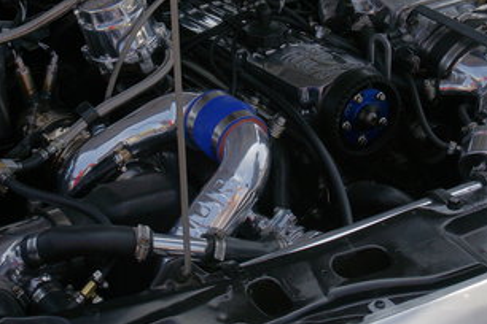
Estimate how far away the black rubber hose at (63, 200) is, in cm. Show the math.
Endpoints: (3, 182), (109, 219)
Real span ~ 15.7 cm
Span in pixels = sqrt((109 - 3)**2 + (219 - 182)**2) = 112 px
Focal length ~ 1500 px
Depth = focal length * real span / span in pixels = 1500 * 15.7 / 112 = 210.3 cm
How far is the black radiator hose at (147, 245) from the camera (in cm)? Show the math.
Endpoints: (18, 246), (268, 243)
Real span ~ 32.9 cm
Span in pixels = sqrt((268 - 18)**2 + (246 - 243)**2) = 250 px
Depth = focal length * real span / span in pixels = 1500 * 32.9 / 250 = 197.4 cm
